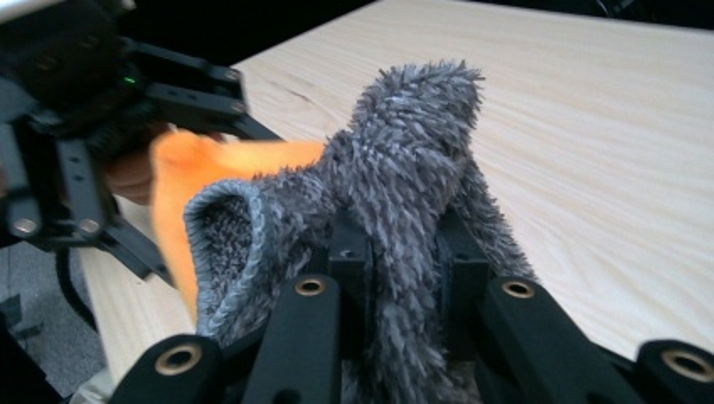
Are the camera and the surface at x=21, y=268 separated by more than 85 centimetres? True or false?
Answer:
True
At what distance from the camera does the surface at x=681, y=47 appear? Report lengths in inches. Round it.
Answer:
Approximately 14 inches.
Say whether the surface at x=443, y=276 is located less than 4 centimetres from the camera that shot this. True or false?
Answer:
False
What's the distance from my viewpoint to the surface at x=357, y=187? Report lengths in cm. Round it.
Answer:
Looks like 9 centimetres.
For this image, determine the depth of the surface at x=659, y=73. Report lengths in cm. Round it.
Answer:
34 centimetres from the camera.
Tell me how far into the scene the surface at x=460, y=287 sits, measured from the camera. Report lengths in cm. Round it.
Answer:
It's roughly 7 centimetres from the lens.
